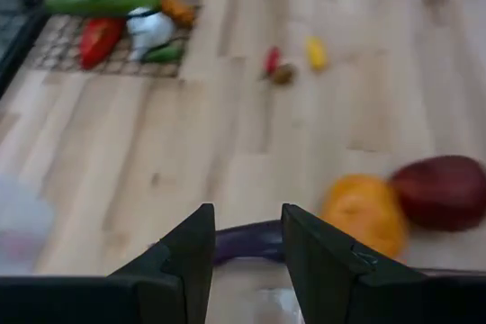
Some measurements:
Scanning the photo from top to bottom, do you reach the green pepper located at (166, 54) after the yellow pepper located at (362, 211)? Return JSON.
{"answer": "no"}
If you tore the picture into two strips with a vertical tear separating the purple eggplant from the red pepper located at (104, 28), which strip would the red pepper located at (104, 28) be on, the left or right strip? Return JSON.
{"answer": "left"}
If the red pepper located at (104, 28) were moved halfway toward the purple eggplant, would it then be right of the purple eggplant in the camera's view? Return JSON.
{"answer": "no"}
Going straight to the yellow pepper located at (362, 211) from the green pepper located at (166, 54), does the wrist move toward the image's right or left side? Return JSON.
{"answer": "right"}
Which direction, right or left as seen in the image, should the yellow pepper located at (362, 211) be nudged to get it farther from the green pepper located at (166, 54)? Return JSON.
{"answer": "right"}
Were the two exactly the same model, which would appear bigger in this gripper's view, the red pepper located at (104, 28) or the purple eggplant? Return JSON.
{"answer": "the purple eggplant"}
